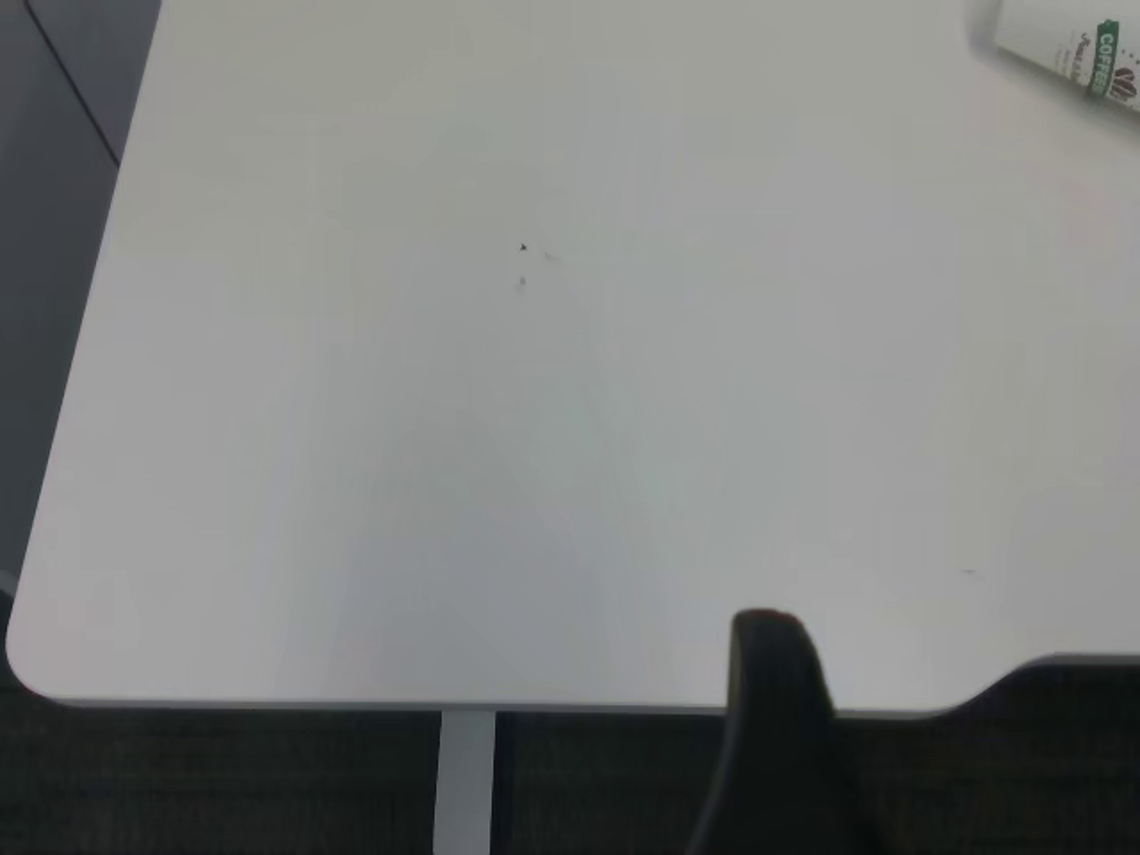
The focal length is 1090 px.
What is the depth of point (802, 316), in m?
0.54
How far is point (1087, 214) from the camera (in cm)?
56.8
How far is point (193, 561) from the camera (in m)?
0.49
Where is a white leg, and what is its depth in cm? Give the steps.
Location: (465, 779)
Opposite edges: (437, 782), (492, 784)
Size in pixels = √((492 - 437)² + (784 - 782)²) = 55 px
Actual size ≈ 6.1 cm
Depth = focal length · actual size / size in pixels = 1090 · 6.1 / 55 = 120.9 cm
